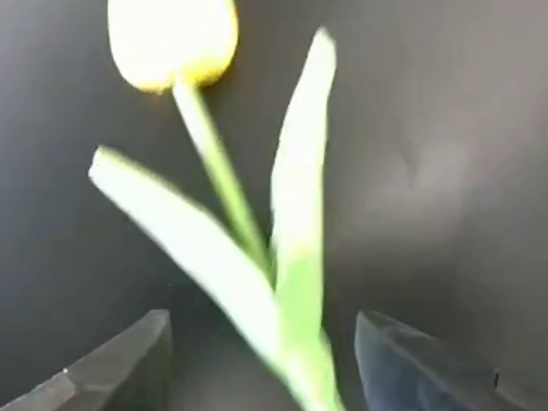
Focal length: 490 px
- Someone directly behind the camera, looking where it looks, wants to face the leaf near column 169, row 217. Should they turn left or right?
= left
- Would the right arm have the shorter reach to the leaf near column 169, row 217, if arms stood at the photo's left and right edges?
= no
